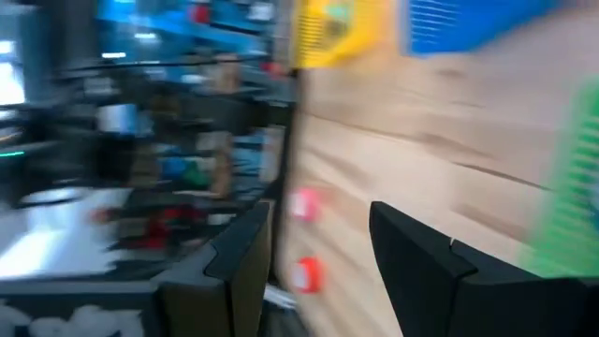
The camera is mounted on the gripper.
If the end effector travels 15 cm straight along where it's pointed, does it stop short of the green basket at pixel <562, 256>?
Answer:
No.
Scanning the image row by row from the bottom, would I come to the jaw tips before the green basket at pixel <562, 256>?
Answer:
No.
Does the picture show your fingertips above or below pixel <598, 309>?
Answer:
Above.
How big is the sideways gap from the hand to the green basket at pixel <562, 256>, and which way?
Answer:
Right: 16.7 cm.
